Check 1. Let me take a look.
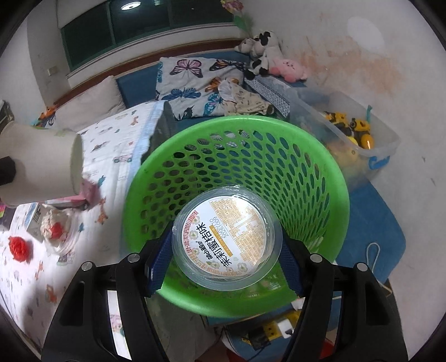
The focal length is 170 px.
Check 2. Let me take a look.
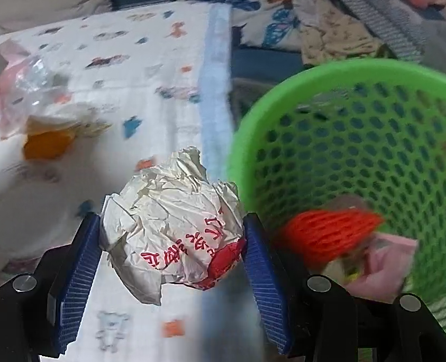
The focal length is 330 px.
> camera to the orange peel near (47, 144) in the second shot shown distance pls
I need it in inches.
9.9 inches
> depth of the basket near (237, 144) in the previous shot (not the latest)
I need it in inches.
11.5 inches
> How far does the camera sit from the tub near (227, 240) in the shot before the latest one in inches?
4.2 inches
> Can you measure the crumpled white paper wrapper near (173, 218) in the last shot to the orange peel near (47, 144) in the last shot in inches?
7.9 inches
